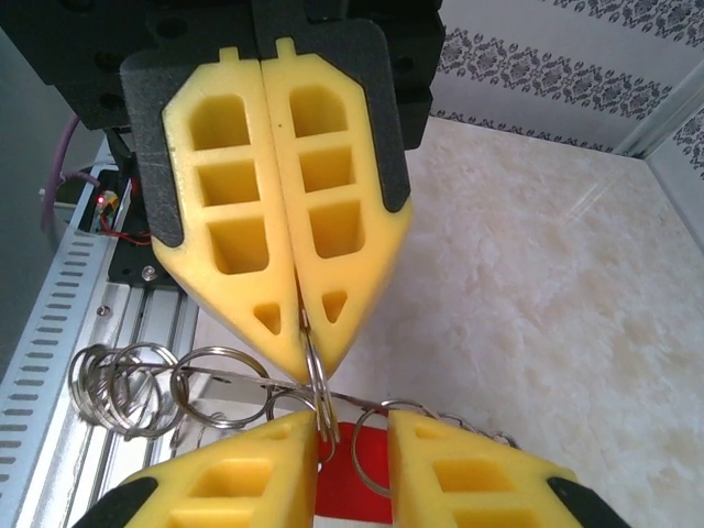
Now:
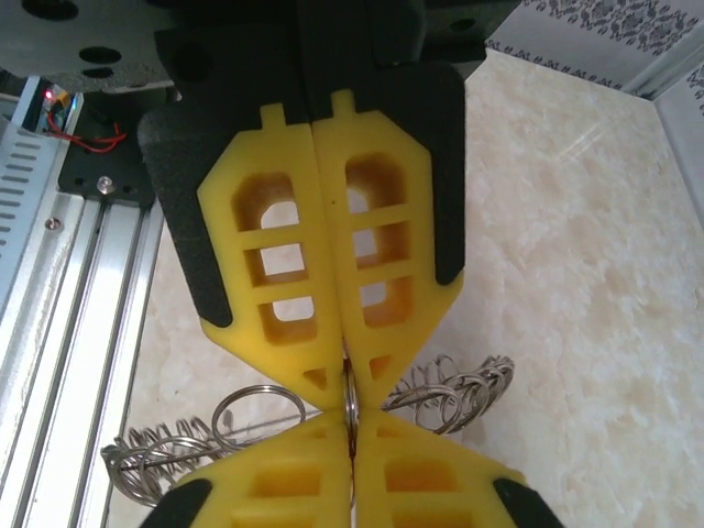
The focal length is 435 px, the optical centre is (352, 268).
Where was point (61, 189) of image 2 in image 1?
[110, 279]
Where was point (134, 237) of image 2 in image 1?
[174, 317]
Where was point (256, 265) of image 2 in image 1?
moved
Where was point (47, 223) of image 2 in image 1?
[99, 311]
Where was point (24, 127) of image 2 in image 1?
[80, 228]
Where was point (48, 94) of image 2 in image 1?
[101, 199]
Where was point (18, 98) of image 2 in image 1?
[75, 205]
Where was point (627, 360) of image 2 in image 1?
[660, 410]
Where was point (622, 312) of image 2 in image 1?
[646, 362]
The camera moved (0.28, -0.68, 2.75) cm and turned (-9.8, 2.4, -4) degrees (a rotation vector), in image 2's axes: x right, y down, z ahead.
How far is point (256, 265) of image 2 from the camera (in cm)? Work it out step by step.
In image 1: it moved, so can't triangulate
Estimated depth ≈ 7.9 cm
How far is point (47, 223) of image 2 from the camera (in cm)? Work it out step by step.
In image 1: (99, 311)
Lens distortion: small
Without the rotation = (99, 311) rotated by (9.8, -2.4, 4) degrees = (74, 218)
Parallax in x = 74 − 47 = 27 px
Pixels from centre = 74 − 352 = -278 px
Depth = (focal length × move right − pixels from centre × move ahead) / parallax = (435 × 0.28 − (-278) × 2.75) / 27 = (121.8 − (-764.5)) / 27 = 886.3 / 27 = 32.8 cm
